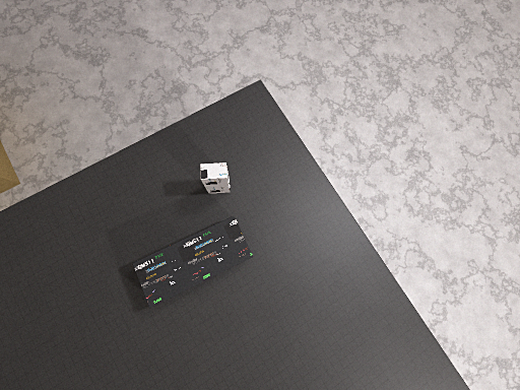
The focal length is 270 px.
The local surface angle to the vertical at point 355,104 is 90°.
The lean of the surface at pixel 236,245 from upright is 90°.
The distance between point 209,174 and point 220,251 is 5.2in.
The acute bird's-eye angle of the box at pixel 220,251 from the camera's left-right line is 26°.
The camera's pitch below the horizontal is 77°.
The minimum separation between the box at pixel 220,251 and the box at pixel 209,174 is 2.1in.
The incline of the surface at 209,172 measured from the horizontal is 0°.
